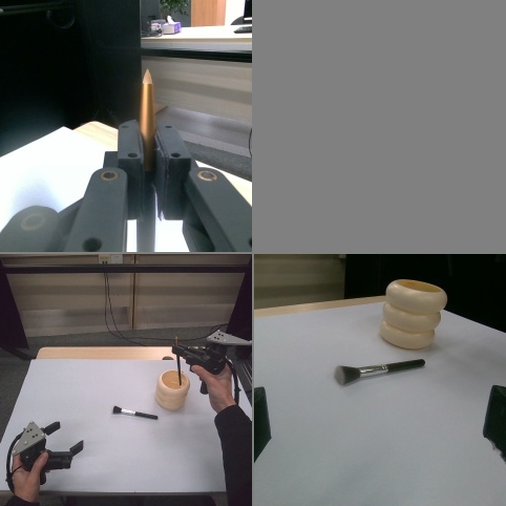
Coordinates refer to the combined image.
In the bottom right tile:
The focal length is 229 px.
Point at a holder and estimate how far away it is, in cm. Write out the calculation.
Position in the image: (415, 314)
Endpoints: (383, 309), (439, 320)
Apparent size = sqrt((439 - 383)**2 + (320 - 309)**2) = 57 px
True size ~ 9.7 cm
Depth = focal length * true size / apparent size = 229 * 9.7 / 57 = 39.0 cm
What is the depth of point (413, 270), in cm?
124.0
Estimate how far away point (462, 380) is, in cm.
34.0
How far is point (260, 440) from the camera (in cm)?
8.1
